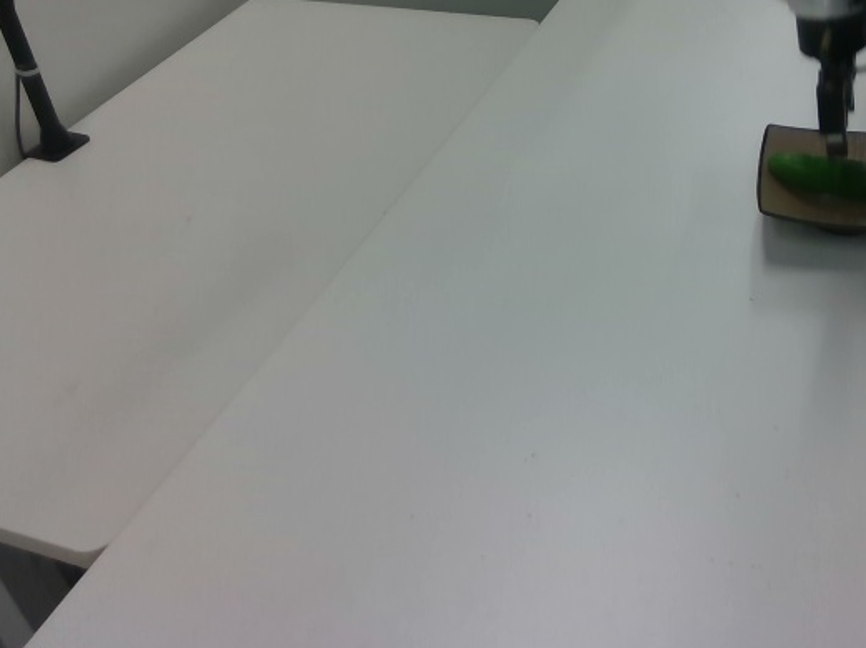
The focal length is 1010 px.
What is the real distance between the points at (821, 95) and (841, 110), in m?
0.027
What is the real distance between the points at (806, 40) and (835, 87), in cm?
6.0
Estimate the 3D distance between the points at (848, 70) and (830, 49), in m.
0.047
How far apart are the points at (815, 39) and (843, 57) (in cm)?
3.6
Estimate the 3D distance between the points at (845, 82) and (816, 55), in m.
0.048
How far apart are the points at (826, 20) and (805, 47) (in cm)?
3.5
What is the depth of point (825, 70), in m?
1.092
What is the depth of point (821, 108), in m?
1.085
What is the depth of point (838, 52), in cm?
107.5
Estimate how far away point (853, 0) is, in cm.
103.5
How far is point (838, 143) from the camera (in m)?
1.123
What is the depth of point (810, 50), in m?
1.090
